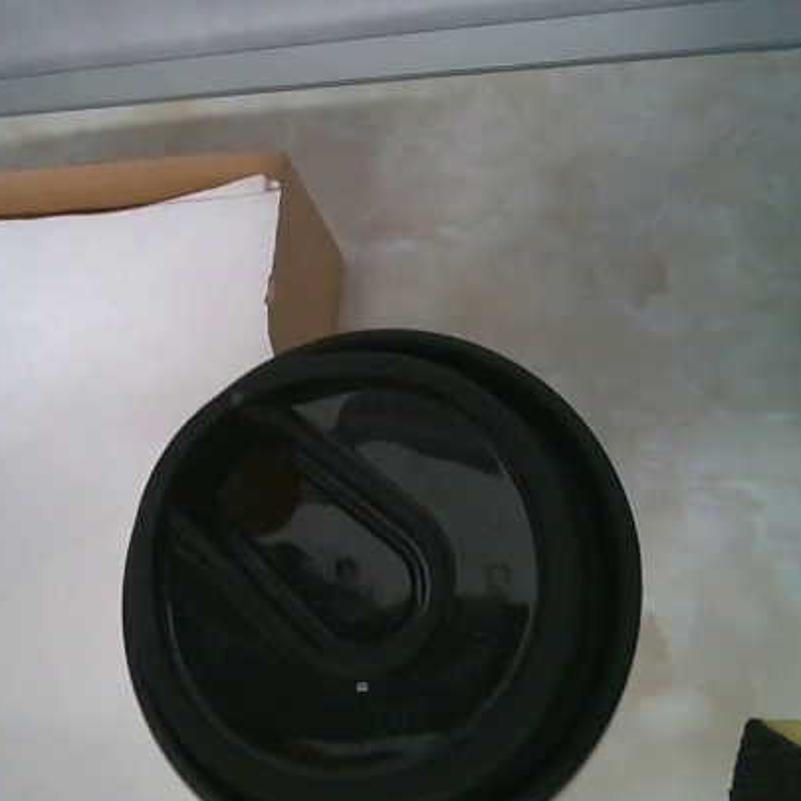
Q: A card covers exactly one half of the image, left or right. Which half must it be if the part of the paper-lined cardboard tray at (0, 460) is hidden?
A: Left.
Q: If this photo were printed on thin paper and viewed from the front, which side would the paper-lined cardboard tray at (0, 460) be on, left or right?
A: Left.
